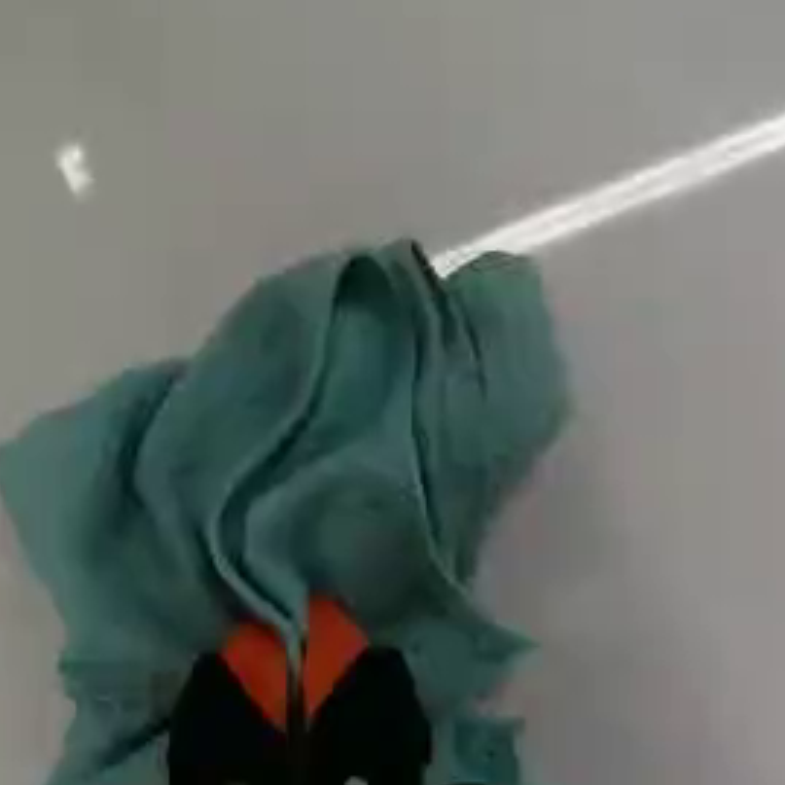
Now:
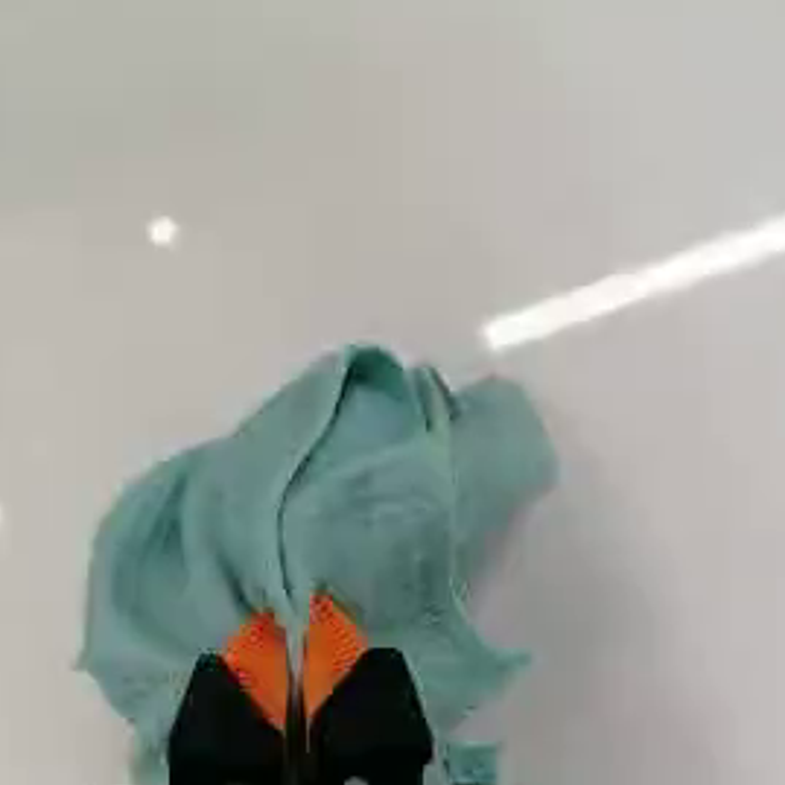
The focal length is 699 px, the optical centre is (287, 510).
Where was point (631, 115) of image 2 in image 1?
[481, 9]
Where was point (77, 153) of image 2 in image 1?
out of view
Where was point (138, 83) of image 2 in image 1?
out of view
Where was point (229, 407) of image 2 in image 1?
[13, 389]
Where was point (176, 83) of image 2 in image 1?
out of view
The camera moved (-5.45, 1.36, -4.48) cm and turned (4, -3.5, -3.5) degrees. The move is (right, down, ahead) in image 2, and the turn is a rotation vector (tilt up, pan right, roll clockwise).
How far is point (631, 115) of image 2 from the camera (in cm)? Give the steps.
In image 1: (481, 9)
Lens distortion: small
Without the rotation = (481, 9) rotated by (-4, 3.5, 3.5) degrees = (546, 84)
Shift in x = 546 − 631 = -85 px
Pixels from centre = 546 − 287 = 259 px
Depth = (focal length × move right − pixels from centre × move ahead) ÷ shift = (699 × (-5.45) − 259 × (-4.48)) ÷ (-85) = (-3809.55 − (-1160.32)) ÷ (-85) = -2649.23 ÷ (-85) = 31.2 cm
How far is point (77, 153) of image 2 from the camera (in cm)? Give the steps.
In image 1: out of view, so can't triangulate
Depth ≈ 34.9 cm
